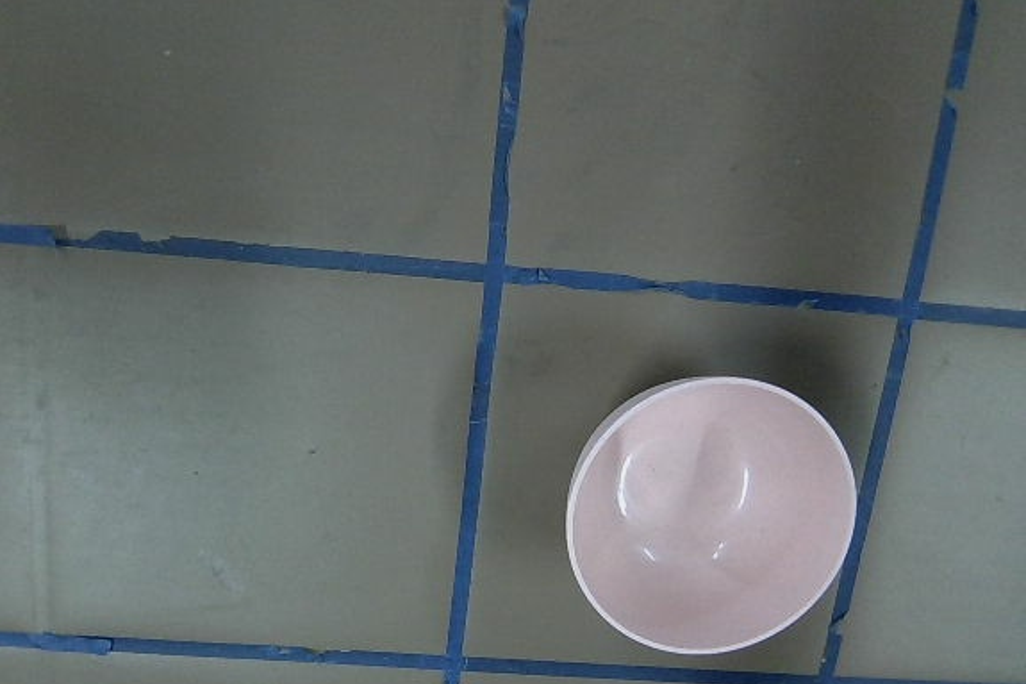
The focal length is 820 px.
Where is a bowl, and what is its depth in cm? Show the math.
Pixel: (711, 511)
Endpoints: (711, 377), (711, 652)
Apparent size = 652 - 377 = 275 px
True size: about 14.7 cm
Depth = focal length * true size / apparent size = 820 * 14.7 / 275 = 43.8 cm
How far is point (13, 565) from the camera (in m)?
0.476
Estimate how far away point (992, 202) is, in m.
0.453
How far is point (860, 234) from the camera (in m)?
0.454
